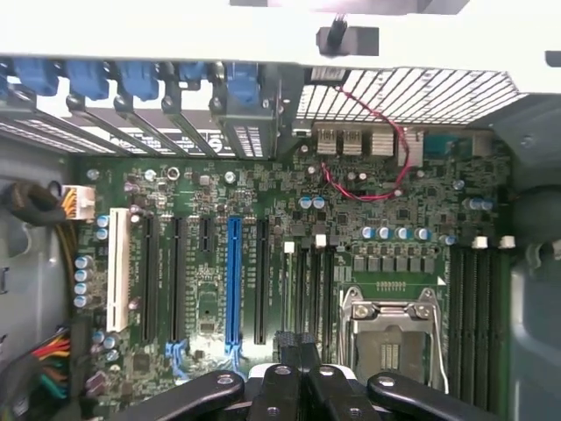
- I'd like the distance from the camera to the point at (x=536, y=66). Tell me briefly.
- Around 12.2cm.
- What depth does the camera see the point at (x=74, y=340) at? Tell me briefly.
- The camera is 23.0cm from the point at (x=74, y=340).
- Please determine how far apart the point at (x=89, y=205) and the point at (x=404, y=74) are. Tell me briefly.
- ~21.9cm
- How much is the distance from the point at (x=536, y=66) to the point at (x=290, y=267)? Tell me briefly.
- 17.8cm or so.
